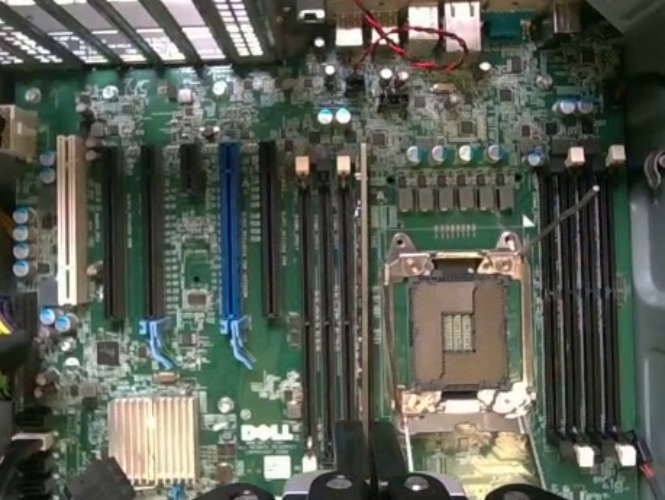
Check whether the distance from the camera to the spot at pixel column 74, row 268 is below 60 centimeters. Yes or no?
yes
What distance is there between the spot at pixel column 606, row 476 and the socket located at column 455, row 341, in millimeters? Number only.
104
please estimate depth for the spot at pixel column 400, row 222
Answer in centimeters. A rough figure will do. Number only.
30
